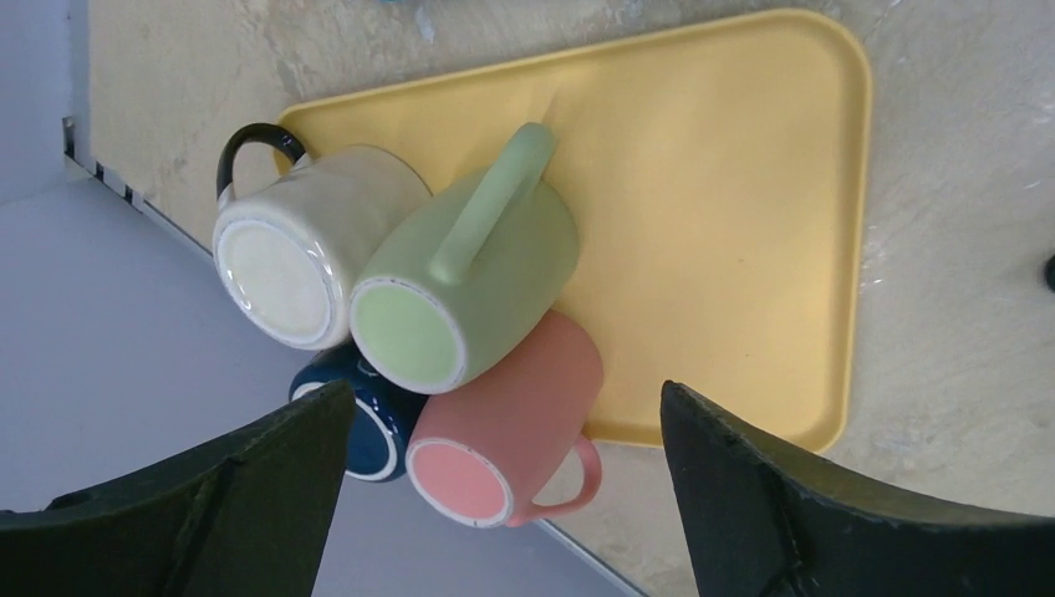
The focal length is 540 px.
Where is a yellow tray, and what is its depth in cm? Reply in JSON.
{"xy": [704, 115], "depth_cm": 22.8}
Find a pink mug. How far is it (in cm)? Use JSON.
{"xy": [495, 435], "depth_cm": 24.1}
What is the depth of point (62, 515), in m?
0.06
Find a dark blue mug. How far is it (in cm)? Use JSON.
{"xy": [390, 404], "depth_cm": 28.1}
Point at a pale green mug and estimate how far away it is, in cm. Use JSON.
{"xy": [467, 273], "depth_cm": 20.7}
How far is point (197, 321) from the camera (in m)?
0.43
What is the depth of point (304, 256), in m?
0.24
